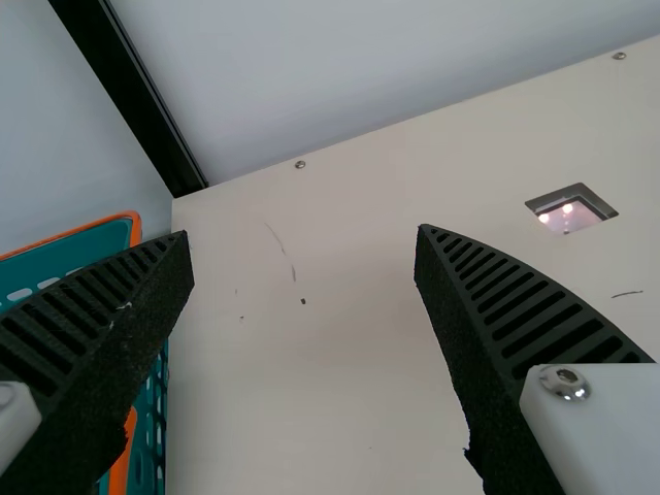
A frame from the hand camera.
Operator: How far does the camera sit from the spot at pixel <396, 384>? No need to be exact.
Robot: 30cm
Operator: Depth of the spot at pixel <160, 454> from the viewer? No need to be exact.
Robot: 30cm
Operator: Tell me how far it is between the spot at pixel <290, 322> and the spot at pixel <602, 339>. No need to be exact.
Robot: 30cm
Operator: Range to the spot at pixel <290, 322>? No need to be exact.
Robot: 36cm
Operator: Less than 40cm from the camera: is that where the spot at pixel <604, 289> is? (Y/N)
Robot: Y
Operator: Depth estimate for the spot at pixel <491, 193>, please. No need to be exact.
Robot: 41cm
